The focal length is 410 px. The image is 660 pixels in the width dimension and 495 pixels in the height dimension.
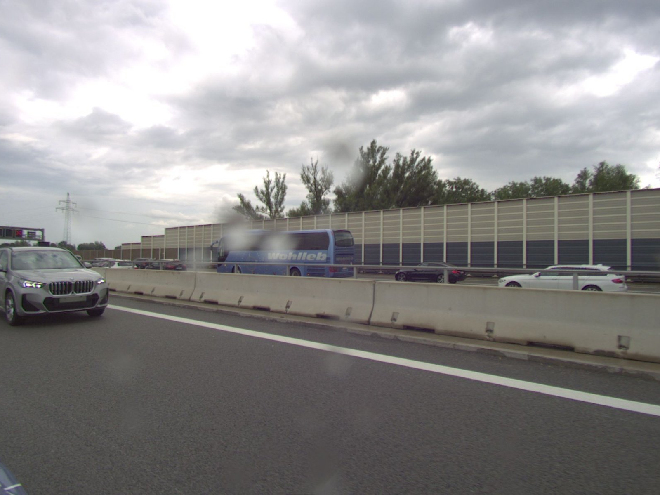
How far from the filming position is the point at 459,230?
34.0 metres

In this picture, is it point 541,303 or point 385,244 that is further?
point 385,244

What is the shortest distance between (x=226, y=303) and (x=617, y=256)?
2734 centimetres

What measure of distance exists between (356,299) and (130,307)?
6689mm

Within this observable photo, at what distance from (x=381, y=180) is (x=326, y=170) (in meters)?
9.45

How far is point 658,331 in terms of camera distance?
5.40 m

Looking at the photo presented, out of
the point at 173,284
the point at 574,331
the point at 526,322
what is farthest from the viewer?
the point at 173,284

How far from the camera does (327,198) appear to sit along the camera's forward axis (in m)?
64.1

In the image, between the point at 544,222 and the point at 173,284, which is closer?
the point at 173,284

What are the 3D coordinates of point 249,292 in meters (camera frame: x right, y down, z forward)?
(-2.01, 1.09, 10.12)

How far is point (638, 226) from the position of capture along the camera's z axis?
27089mm

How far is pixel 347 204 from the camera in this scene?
6860 centimetres

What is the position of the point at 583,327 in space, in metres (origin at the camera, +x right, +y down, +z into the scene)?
(3.49, 1.07, 5.89)

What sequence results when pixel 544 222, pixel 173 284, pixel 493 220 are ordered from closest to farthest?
1. pixel 173 284
2. pixel 544 222
3. pixel 493 220

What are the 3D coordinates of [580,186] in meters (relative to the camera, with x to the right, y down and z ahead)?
(45.37, -10.76, 77.61)

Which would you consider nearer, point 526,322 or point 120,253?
point 526,322

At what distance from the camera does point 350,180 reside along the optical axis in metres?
77.0

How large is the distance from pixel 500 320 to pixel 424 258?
29677mm

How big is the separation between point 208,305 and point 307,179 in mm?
52218

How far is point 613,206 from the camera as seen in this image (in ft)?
91.6

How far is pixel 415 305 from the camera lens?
24.2ft

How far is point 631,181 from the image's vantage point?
76.2m

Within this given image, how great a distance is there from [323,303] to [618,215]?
26.9m
